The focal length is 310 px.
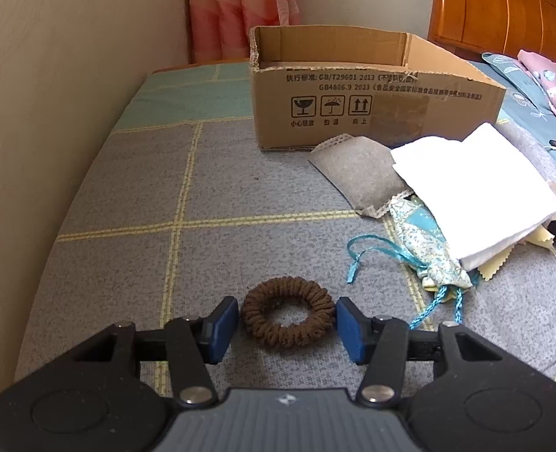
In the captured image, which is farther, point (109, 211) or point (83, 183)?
point (83, 183)

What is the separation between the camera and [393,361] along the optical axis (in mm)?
72

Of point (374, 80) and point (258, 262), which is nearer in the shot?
point (258, 262)

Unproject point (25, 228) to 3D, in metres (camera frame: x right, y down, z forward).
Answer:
(-0.197, 0.001, 0.182)

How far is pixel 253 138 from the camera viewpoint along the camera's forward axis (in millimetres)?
279

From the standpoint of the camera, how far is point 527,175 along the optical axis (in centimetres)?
17.1

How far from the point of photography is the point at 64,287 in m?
0.171

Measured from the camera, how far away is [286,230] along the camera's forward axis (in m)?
0.204

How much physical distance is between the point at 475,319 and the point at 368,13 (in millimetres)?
1308

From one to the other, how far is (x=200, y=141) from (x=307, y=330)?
8.27 inches

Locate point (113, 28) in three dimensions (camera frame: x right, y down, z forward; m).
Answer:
(-0.221, -0.263, 0.307)

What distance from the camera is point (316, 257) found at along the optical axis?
18.7 centimetres

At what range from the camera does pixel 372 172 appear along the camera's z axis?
21.4 cm

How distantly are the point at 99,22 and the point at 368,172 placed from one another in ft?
1.172

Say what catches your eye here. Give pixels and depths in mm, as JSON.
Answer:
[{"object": "grey checked cover", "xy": [124, 209], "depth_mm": 221}, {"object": "brown scrunchie", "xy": [288, 286], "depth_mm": 160}, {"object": "floral drawstring pouch", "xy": [423, 238], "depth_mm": 165}, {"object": "open cardboard box", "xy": [373, 101], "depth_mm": 233}, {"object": "white cloth", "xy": [469, 192], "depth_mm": 175}]

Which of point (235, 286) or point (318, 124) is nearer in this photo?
point (235, 286)

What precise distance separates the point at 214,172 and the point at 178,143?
0.217 feet

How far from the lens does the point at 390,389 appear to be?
0.060 metres
